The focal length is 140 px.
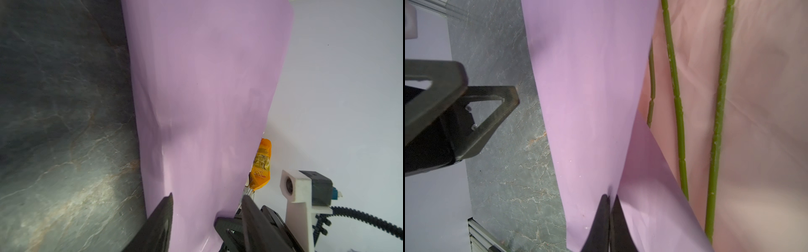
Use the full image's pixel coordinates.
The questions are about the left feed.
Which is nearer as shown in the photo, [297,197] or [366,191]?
[297,197]

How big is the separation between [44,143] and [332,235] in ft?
2.873

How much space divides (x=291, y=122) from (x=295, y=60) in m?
0.222

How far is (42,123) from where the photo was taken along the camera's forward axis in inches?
3.49

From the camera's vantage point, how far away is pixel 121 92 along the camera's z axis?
12.3cm

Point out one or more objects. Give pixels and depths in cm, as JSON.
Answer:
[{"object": "orange packet", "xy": [260, 166], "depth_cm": 50.7}]

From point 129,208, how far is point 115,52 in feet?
0.454

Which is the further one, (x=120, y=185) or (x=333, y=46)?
(x=333, y=46)

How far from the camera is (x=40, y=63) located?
0.277 ft

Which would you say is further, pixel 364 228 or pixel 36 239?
pixel 364 228

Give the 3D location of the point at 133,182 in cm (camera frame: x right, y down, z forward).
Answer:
(-7.2, 5.6, 14.5)

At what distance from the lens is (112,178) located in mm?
127

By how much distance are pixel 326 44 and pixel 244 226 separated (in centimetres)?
64.5

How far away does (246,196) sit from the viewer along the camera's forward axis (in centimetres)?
9.0

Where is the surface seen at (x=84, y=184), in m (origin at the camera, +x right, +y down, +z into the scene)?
(-0.093, 0.044, 0.110)

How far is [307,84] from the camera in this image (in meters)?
0.530

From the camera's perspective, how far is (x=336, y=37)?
1.542 ft

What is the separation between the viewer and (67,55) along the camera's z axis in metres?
0.093
